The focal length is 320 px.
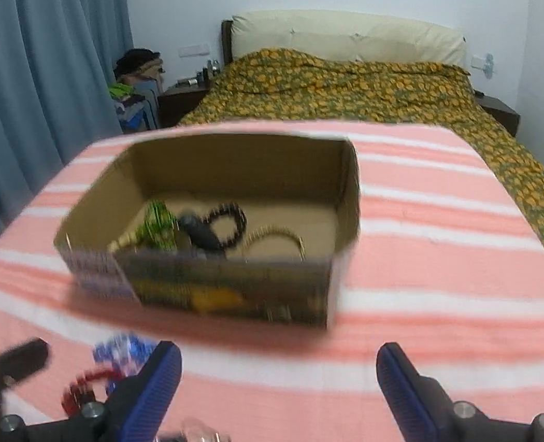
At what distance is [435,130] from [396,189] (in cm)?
30.2

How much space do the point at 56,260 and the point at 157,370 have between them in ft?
1.231

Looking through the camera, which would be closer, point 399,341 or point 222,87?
point 399,341

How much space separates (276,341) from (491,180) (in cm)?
45.5

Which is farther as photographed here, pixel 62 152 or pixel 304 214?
pixel 62 152

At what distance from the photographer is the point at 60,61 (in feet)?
4.301

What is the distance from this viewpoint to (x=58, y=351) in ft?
0.835

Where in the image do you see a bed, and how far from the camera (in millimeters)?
[361, 92], 1743 millimeters

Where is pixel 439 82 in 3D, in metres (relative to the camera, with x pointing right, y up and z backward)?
(1.070, 0.935, -1.725)

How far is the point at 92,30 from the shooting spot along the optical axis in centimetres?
164.5

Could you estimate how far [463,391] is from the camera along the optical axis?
200mm

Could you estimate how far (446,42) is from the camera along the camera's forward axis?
5.690ft

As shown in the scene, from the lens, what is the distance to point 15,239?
1.360ft

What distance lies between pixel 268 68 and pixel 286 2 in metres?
0.625

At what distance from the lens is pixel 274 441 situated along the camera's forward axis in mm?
191

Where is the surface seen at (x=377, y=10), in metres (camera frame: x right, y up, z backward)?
(0.727, 1.515, -1.805)

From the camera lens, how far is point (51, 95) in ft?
4.310

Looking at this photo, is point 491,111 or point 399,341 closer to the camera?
point 399,341
